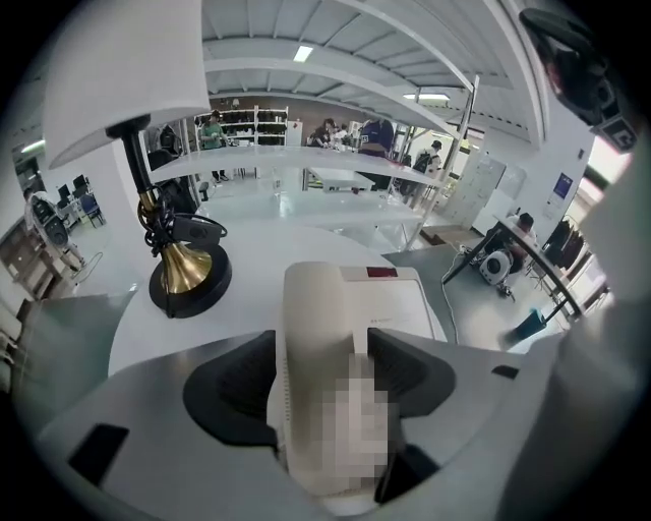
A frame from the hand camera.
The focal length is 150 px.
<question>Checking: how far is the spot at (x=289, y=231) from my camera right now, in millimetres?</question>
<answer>Estimated at 316 mm.</answer>
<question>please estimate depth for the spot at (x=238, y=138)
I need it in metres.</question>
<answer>About 3.81 m from the camera.</answer>
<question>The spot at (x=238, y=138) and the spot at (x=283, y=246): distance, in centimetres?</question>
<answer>Approximately 587 cm.</answer>
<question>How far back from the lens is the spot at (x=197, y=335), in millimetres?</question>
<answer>I'd estimate 147 mm.</answer>
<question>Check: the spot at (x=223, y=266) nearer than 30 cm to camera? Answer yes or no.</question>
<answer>Yes.</answer>
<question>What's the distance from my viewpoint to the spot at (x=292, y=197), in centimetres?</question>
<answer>Estimated at 122 cm.</answer>
